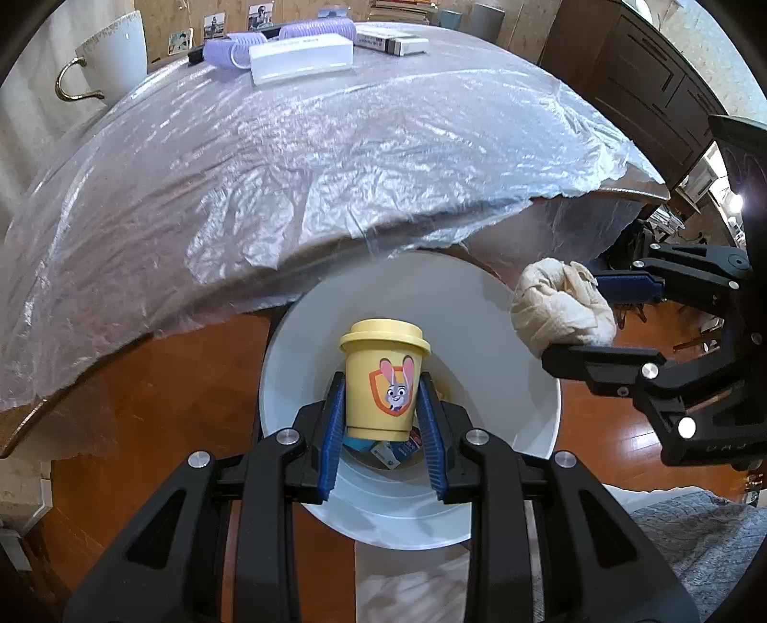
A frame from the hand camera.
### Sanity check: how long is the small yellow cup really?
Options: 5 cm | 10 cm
5 cm

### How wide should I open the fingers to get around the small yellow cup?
3 cm

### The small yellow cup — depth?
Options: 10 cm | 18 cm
10 cm

